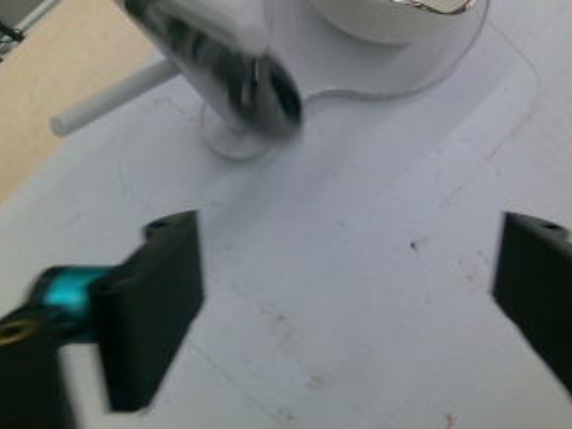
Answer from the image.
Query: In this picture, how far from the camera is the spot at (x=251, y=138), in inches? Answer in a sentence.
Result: The camera sees the spot at (x=251, y=138) at a depth of 11.2 inches.
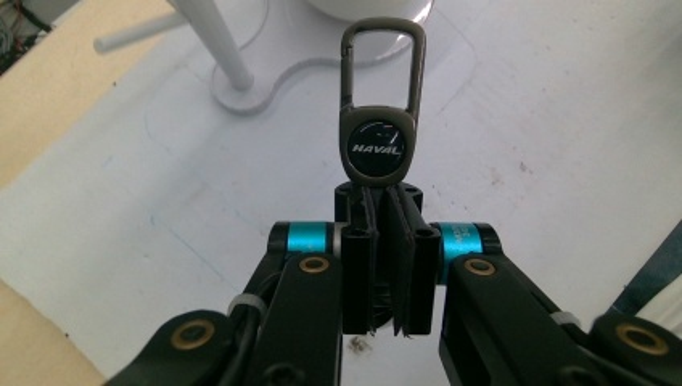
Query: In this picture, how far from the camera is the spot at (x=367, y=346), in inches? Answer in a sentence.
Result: The camera sees the spot at (x=367, y=346) at a depth of 13.1 inches.
